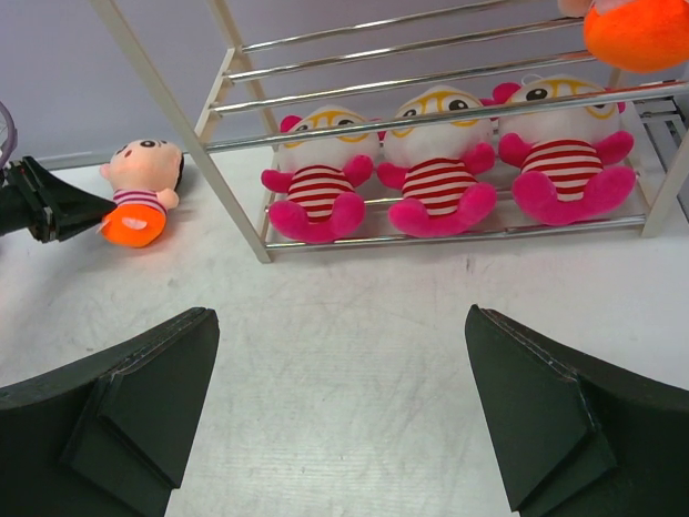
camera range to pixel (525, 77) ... 52.3 cm
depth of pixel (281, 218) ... 48.1 cm
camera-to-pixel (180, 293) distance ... 56.8 cm
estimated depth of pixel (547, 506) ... 9.1 cm
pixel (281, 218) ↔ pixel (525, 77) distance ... 33.9 cm
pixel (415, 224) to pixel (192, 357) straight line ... 36.3 cm
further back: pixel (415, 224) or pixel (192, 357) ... pixel (415, 224)
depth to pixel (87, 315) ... 58.3 cm
